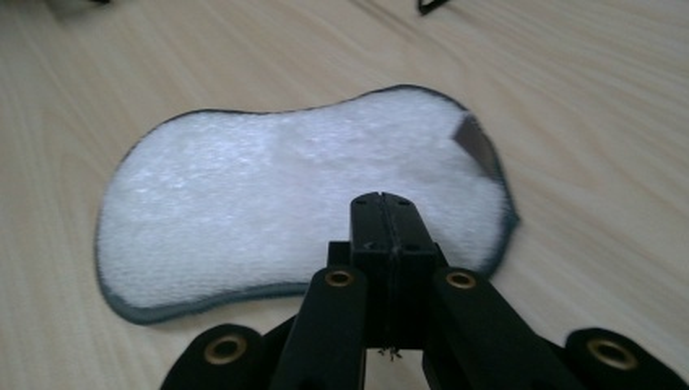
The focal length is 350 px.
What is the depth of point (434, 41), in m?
0.194
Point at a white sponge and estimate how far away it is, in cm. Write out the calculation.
Pixel: (238, 182)
Opposite edges: (100, 228), (482, 169)
Span in the image = √((482 − 100)² + (228 − 169)²) = 387 px
True span ≈ 15.7 cm
Distance from the camera = focal length × true span ÷ span in the image = 350 × 15.7 ÷ 387 = 14.2 cm
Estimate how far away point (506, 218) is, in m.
0.134
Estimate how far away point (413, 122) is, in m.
0.149
